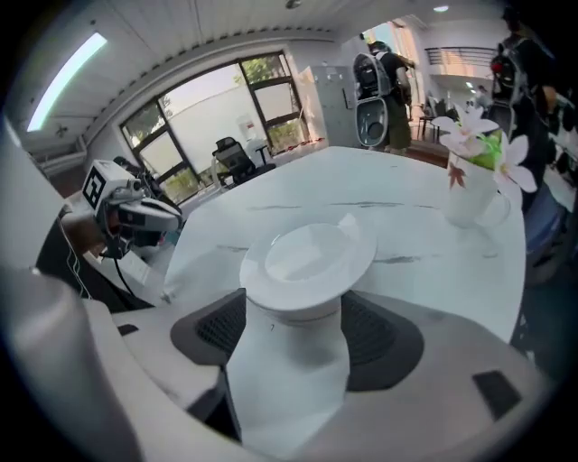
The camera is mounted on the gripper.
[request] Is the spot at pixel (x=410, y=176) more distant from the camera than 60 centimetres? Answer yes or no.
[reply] no
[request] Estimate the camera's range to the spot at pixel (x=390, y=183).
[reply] It's roughly 24.9 centimetres from the lens.
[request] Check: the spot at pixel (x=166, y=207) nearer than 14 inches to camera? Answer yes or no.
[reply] yes
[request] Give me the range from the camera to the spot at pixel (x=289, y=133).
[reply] Approximately 280.3 centimetres.
